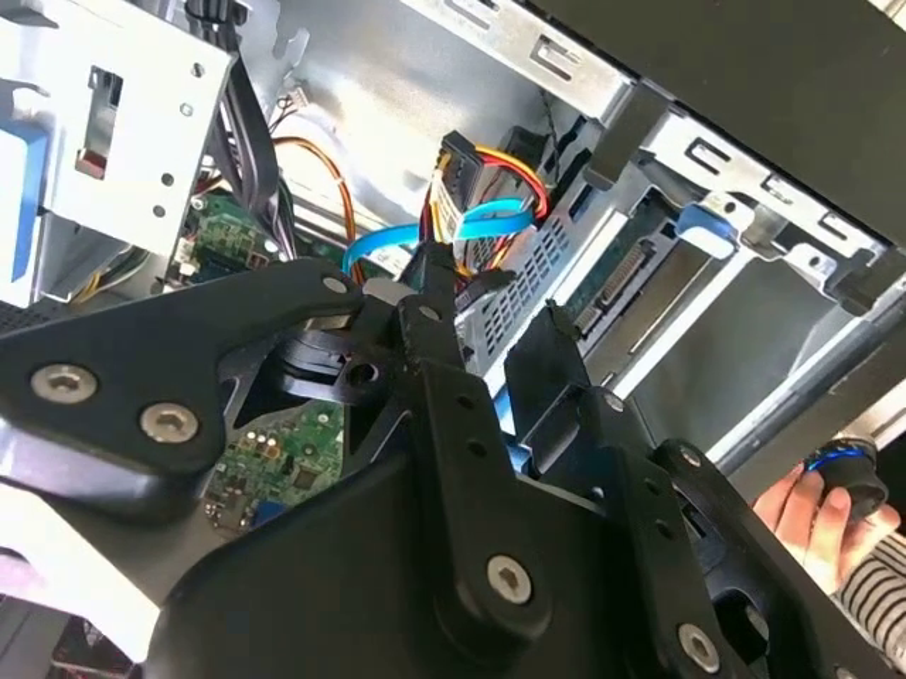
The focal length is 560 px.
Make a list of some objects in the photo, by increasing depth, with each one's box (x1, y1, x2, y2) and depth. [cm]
- green circuit board: [563, 198, 672, 321]; 17.3 cm
- black cable bundle: [185, 0, 296, 259]; 17.9 cm
- black cable connector: [442, 132, 484, 212]; 18.1 cm
- red and yellow wire: [476, 146, 549, 219]; 19.6 cm
- blue cable: [343, 198, 534, 273]; 21.9 cm
- green circuit board: [187, 194, 388, 283]; 31.2 cm
- green circuit board: [205, 402, 344, 533]; 41.0 cm

